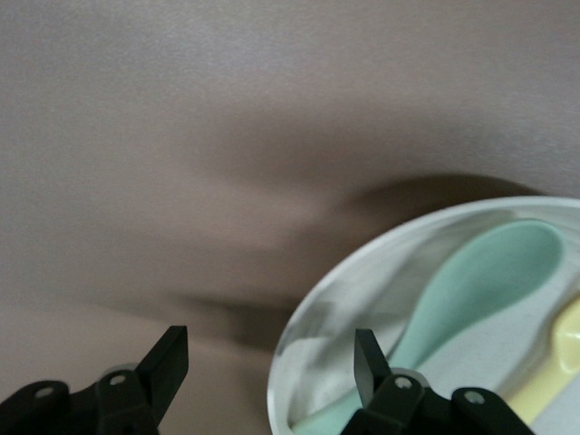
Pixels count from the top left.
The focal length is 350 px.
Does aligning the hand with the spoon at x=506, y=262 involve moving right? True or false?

true

